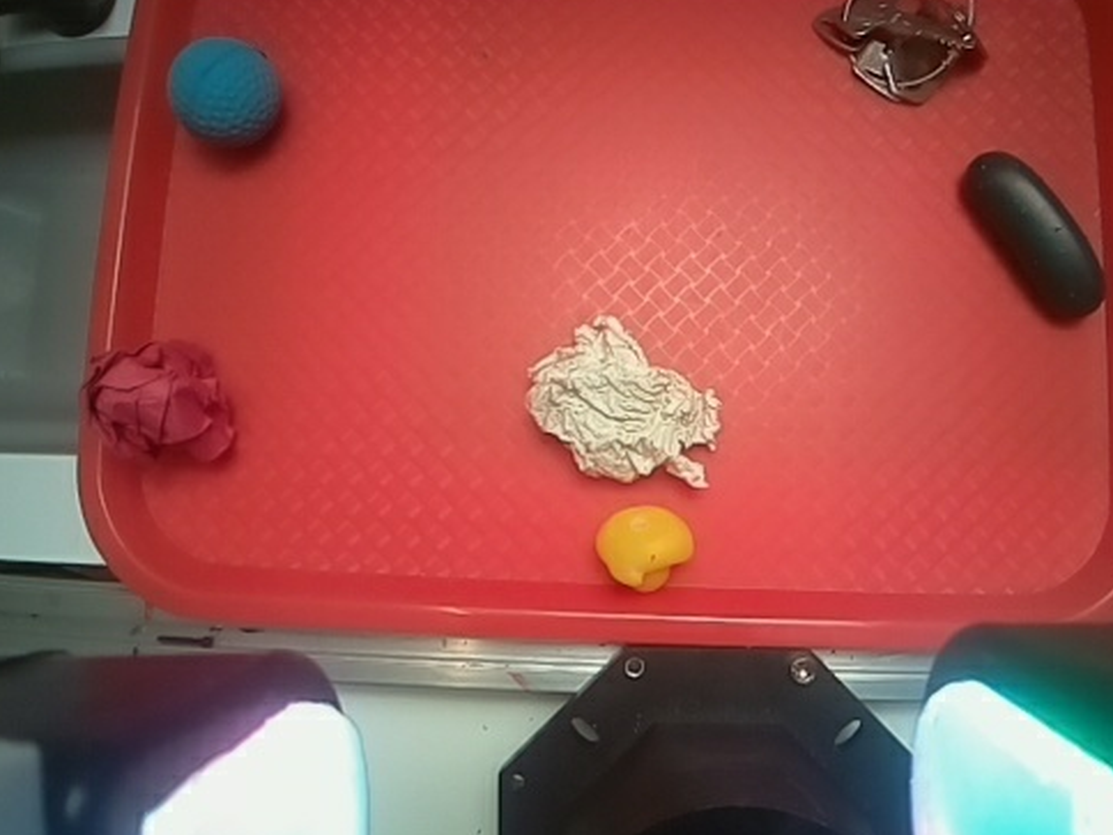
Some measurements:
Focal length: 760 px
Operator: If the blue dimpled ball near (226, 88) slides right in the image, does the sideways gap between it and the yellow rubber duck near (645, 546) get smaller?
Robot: yes
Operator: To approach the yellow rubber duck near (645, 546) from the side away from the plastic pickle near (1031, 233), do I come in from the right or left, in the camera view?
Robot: left
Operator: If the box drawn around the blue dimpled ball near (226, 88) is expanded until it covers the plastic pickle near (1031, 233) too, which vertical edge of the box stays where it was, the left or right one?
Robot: left
